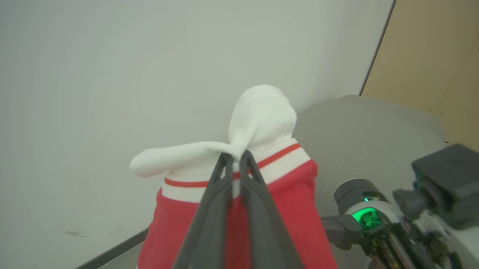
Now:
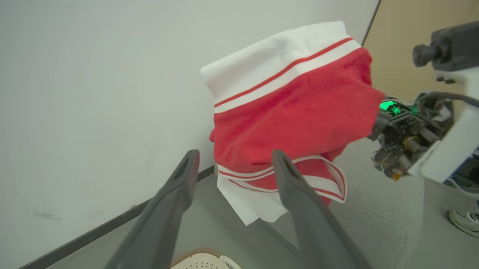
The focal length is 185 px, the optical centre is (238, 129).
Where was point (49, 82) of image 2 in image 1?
[82, 113]
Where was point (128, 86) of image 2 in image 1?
[151, 112]
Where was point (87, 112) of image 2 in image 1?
[114, 137]
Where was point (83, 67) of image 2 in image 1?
[112, 98]
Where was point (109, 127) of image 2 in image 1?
[133, 150]
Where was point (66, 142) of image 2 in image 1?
[95, 166]
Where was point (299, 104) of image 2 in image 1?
moved
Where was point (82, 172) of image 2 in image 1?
[109, 192]
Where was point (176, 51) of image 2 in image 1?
[193, 77]
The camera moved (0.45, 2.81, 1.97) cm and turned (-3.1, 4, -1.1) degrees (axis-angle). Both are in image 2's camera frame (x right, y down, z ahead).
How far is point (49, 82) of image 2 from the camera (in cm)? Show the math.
In image 1: (82, 113)
Lens distortion: too large to triangulate
Depth: about 31.9 cm
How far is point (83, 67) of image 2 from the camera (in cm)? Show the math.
In image 1: (112, 98)
Lens distortion: too large to triangulate
Depth: about 34.6 cm
